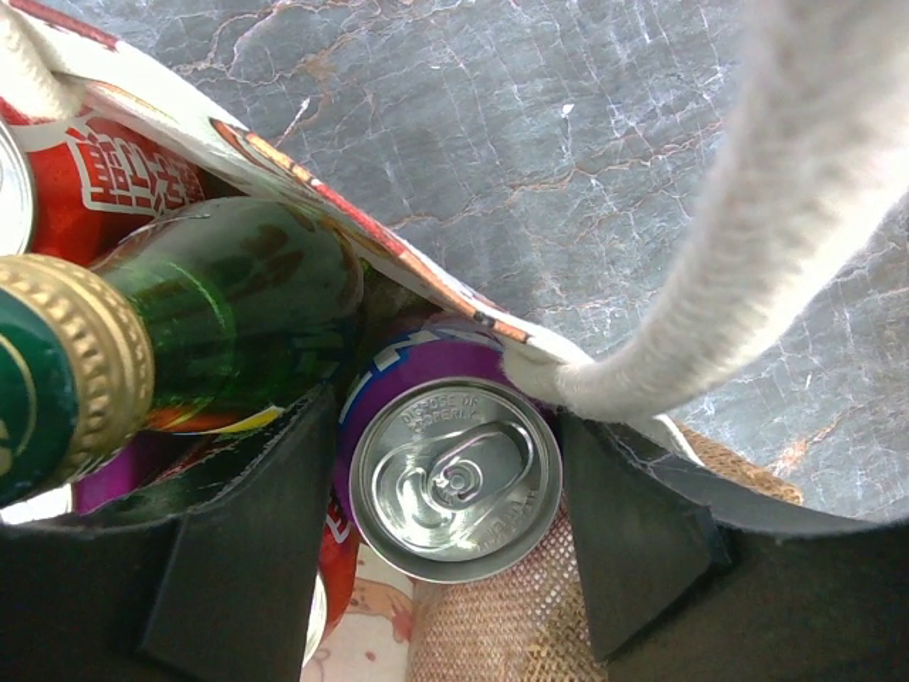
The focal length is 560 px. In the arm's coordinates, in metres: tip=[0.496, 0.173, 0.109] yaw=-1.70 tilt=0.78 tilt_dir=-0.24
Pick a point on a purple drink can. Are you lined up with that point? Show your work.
Purple drink can: pixel (455, 476)
Where the gripper would land if lowered straight down: (447, 405)
Gap right in the image ≈ 0.000 m
Gap up in the image ≈ -0.013 m
Image right, in the arm's axes = (cos(yaw), sin(yaw)) = (cos(-1.70), sin(-1.70)) = (-0.129, -0.992)
Image up, in the arm's axes = (-sin(yaw), cos(yaw)) = (0.992, -0.129)
Move = gap right * image right + gap up * image up = 0.000 * (-0.129, -0.992) + (-0.013) * (0.992, -0.129) = (-0.013, 0.002) m
Target = tip + move = (0.496, 0.173) + (-0.013, 0.002) = (0.483, 0.175) m
Distance to move = sqrt((-0.013)^2 + 0.002^2) = 0.013 m
Lined up (within 0.02 m)? 0.013 < 0.02, so yes
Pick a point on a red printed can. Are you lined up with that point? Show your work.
Red printed can: pixel (121, 171)
Where the gripper would land if lowered straight down: (447, 405)
Gap right in the image ≈ -0.080 m
Gap up in the image ≈ 0.060 m
Image right, in the arm's axes = (cos(yaw), sin(yaw)) = (cos(-1.70), sin(-1.70)) = (-0.129, -0.992)
Image up, in the arm's axes = (-sin(yaw), cos(yaw)) = (0.992, -0.129)
Move = gap right * image right + gap up * image up = -0.080 * (-0.129, -0.992) + 0.060 * (0.992, -0.129) = (0.070, 0.072) m
Target = tip + move = (0.496, 0.173) + (0.070, 0.072) = (0.566, 0.245) m
Distance to move = sqrt(0.070^2 + 0.072^2) = 0.100 m
Lined up (within 0.02 m)? 0.100 >= 0.02, so no
